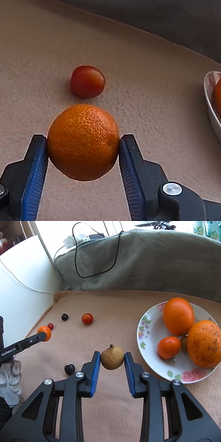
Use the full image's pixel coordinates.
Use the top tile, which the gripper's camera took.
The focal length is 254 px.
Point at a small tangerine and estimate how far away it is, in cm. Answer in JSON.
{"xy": [84, 142], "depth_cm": 10.7}
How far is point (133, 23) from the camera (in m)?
0.351
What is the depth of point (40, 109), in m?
0.212
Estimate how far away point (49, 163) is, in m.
0.180
